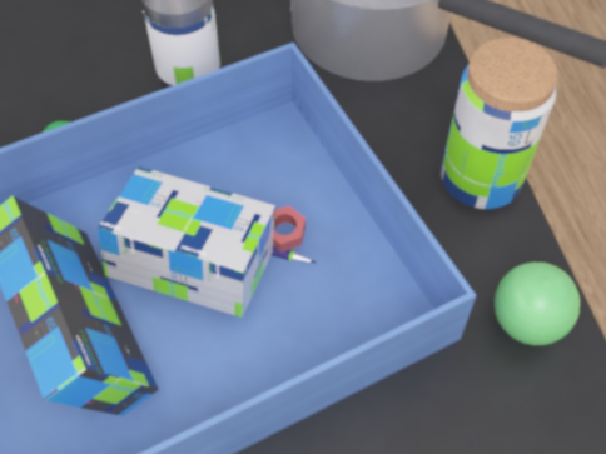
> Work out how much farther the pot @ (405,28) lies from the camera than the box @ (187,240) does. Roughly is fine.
Approx. 146mm.
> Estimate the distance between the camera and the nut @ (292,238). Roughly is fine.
Approx. 695mm.
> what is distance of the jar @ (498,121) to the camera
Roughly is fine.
Approx. 645mm.
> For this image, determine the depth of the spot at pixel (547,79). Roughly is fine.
Approx. 638mm.
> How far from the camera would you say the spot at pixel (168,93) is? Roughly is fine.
Approx. 727mm.
